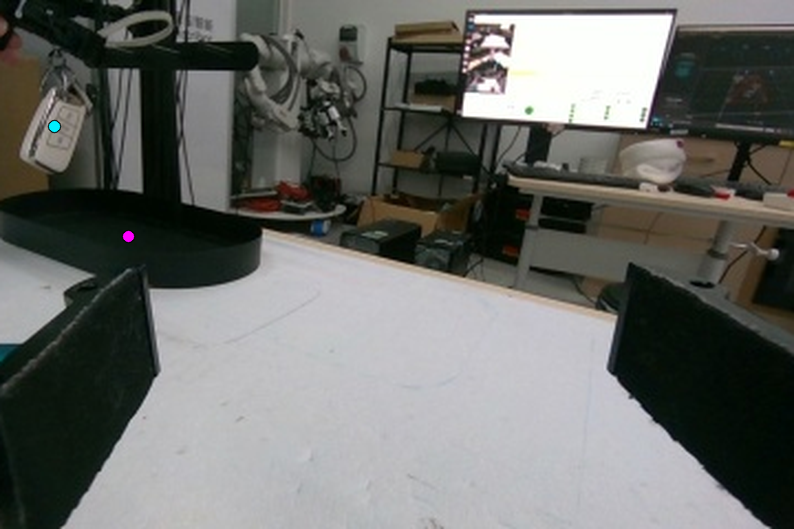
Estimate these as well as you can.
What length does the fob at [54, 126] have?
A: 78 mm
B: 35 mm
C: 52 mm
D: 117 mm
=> A
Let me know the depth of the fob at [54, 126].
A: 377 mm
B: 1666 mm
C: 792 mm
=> A
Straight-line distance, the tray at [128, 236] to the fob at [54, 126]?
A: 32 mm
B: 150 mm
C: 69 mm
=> B
